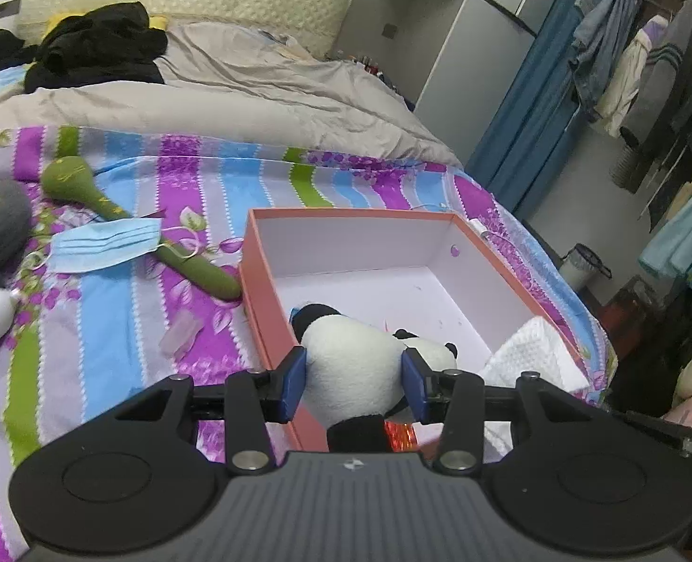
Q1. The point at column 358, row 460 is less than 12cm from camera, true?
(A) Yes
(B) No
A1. A

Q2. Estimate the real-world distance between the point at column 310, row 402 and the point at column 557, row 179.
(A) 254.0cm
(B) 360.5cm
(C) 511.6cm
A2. A

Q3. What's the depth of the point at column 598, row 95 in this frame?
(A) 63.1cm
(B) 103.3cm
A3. B

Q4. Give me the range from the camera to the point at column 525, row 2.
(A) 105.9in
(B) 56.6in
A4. B

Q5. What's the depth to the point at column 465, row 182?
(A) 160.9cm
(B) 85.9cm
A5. B

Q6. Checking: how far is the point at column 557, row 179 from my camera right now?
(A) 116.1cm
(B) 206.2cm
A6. B

